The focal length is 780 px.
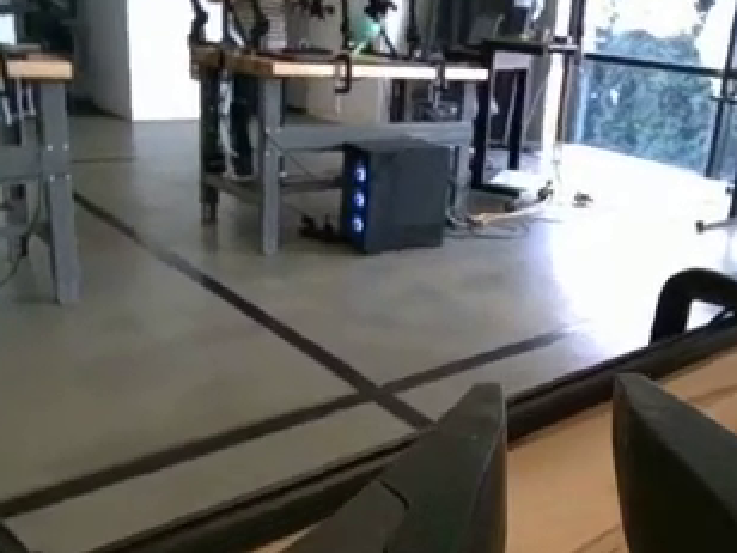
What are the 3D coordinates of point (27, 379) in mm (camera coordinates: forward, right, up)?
(2325, -938, -289)

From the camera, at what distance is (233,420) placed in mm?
2104

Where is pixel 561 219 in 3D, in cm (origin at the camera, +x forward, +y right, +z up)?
(424.4, 108.6, 32.2)

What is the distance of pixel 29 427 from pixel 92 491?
36.5 cm

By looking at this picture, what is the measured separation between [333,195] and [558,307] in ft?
4.359

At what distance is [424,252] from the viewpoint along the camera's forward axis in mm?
3575

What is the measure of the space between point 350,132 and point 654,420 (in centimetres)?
344.7

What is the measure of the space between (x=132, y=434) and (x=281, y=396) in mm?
401

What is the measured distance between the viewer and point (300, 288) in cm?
307.9

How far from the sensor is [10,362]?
7.951 feet

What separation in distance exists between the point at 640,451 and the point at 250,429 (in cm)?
203.9

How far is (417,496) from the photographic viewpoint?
0.071 metres

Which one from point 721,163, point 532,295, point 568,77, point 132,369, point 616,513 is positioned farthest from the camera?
point 568,77

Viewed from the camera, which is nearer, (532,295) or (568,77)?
(532,295)

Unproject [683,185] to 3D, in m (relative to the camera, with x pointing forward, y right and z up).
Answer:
(4.446, 1.896, 0.549)

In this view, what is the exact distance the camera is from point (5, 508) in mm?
1750

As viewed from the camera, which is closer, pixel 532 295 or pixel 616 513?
pixel 616 513

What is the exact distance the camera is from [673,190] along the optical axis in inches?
174.47

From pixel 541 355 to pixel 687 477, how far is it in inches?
100.28

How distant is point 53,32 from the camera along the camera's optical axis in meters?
5.921

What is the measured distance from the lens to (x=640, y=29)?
14.814ft

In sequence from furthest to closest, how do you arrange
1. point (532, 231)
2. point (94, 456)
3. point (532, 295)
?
point (532, 231) > point (532, 295) > point (94, 456)
